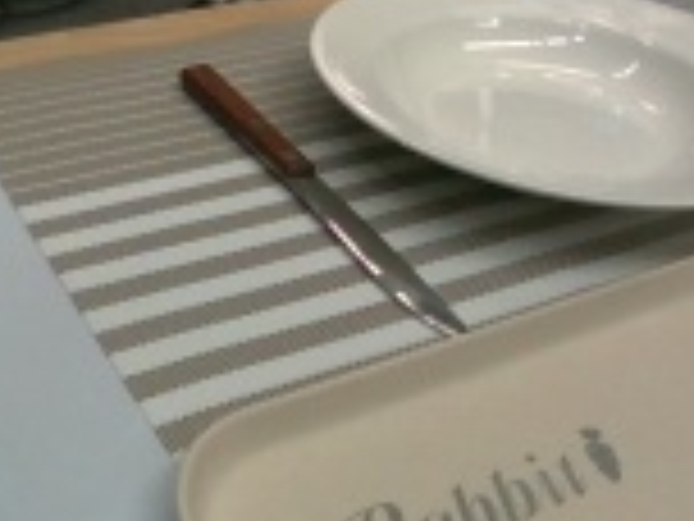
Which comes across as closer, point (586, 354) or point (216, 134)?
point (586, 354)

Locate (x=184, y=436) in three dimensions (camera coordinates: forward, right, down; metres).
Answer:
(0.288, -0.048, 0.051)

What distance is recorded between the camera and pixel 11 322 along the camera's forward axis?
0.31 m

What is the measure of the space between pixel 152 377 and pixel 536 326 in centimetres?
12.3

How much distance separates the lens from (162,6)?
6.732 feet

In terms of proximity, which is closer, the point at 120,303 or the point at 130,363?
the point at 130,363

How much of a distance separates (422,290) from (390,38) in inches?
6.27

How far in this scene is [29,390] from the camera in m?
0.29

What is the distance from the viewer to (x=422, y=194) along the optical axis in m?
0.41

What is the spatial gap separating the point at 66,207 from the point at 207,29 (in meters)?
0.23

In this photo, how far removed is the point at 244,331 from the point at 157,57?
0.21m

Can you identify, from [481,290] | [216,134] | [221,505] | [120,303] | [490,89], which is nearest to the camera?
[221,505]

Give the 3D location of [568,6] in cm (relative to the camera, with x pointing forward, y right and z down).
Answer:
(51.1, 10.7, -12.6)

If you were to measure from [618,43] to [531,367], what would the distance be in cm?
23.1

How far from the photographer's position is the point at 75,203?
372 millimetres

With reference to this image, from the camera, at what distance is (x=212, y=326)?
1.073 ft

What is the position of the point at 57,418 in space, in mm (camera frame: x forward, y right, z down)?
(285, -85, 47)

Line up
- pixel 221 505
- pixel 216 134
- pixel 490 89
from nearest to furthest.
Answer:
pixel 221 505 < pixel 216 134 < pixel 490 89

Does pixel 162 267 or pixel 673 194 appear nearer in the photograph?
pixel 162 267

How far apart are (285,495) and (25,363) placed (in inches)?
3.67

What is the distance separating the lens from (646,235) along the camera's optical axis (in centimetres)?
40.4

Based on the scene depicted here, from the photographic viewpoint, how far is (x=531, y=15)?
50.6cm

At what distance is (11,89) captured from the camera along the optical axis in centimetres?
44.0
